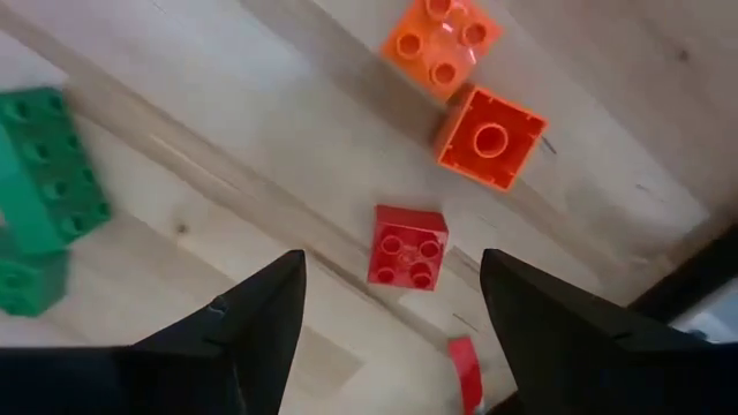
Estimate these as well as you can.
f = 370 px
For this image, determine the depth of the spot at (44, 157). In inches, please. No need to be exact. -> 6 in.
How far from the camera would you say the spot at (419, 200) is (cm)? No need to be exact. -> 18 cm.
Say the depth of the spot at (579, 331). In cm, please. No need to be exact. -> 7 cm.
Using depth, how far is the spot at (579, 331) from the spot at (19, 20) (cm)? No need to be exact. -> 23 cm.
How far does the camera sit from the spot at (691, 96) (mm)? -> 155 mm.
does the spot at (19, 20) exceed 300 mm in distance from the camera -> No.
